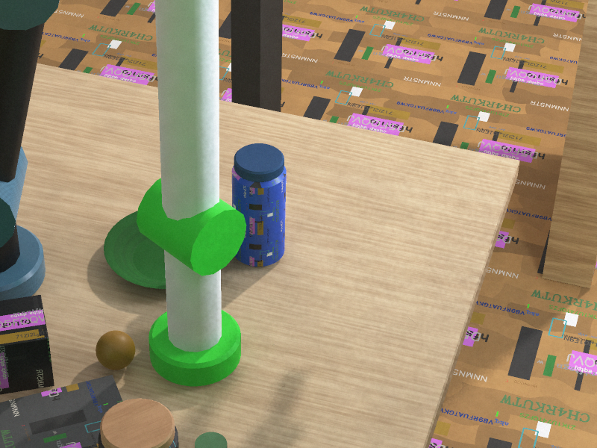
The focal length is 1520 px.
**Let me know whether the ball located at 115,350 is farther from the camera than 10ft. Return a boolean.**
false

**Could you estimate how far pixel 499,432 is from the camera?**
around 8.8ft

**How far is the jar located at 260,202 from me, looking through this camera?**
around 5.6ft

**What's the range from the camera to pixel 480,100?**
around 11.3ft

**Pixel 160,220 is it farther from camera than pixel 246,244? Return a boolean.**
false

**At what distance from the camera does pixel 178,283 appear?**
around 5.1ft

